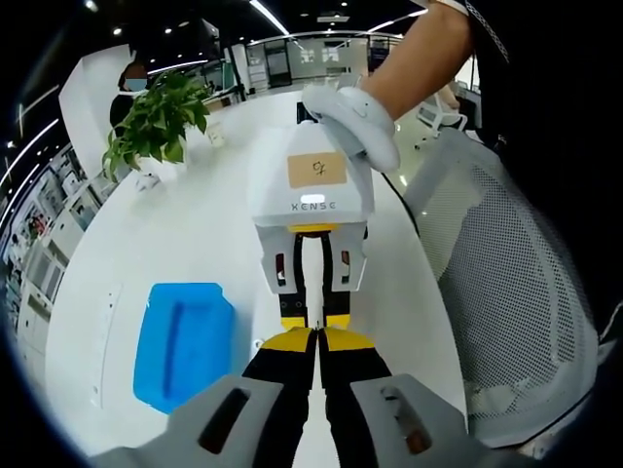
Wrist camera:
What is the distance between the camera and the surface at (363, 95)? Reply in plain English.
Close to 7.9 centimeters.

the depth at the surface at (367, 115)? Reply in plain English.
Its depth is about 8.0 centimeters.

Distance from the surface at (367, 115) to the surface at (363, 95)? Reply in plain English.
They're about 1.2 centimeters apart.

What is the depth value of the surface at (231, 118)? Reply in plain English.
It's roughly 95.5 centimeters from the lens.

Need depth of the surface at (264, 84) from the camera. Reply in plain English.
Around 482.7 centimeters.

